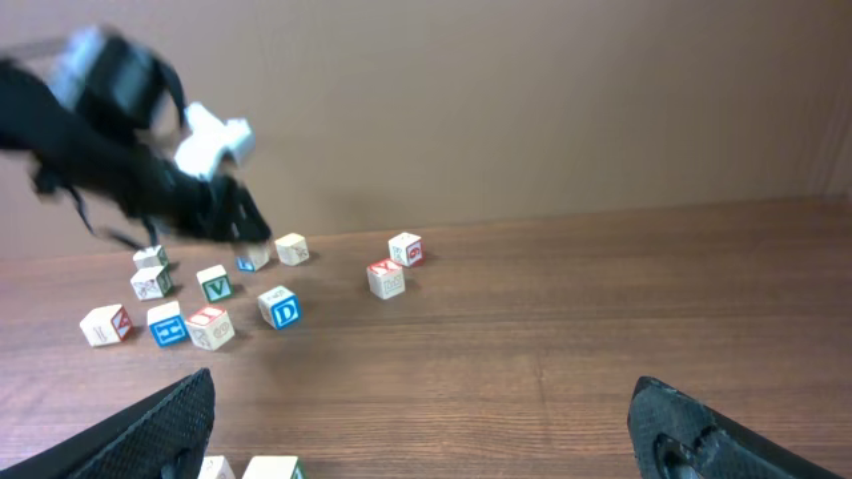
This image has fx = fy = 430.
**Does the pale block near <386, 277> show up to the right of the hand in the frame?
Options: Yes | No**
No

**left or right: which way must the blue-marked cube near <276, 301> be moved to line up with the gripper?
Options: right | left**
right

